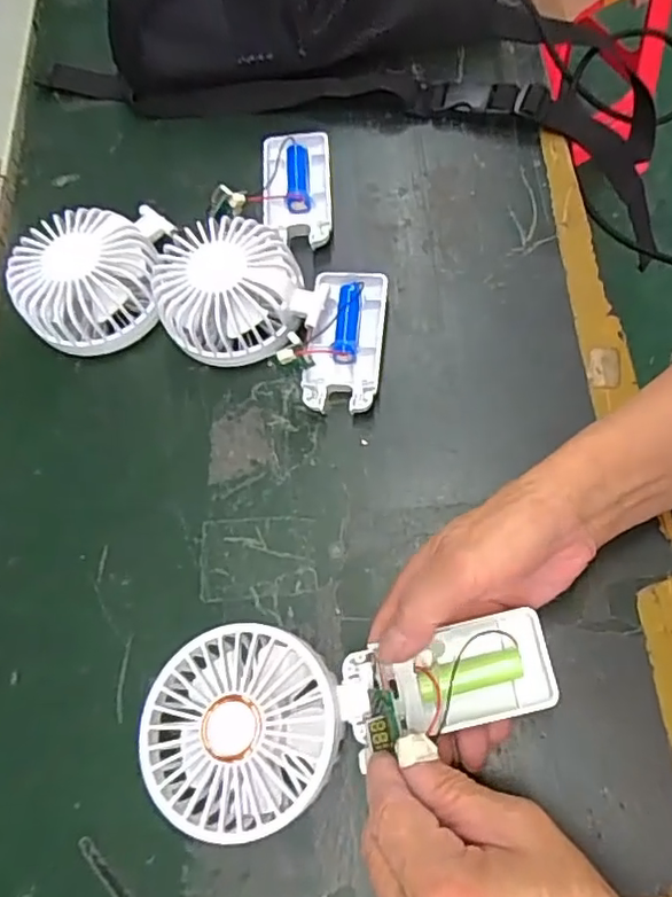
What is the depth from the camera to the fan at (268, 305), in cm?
39.7
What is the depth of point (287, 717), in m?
0.275
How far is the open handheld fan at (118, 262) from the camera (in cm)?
42.2
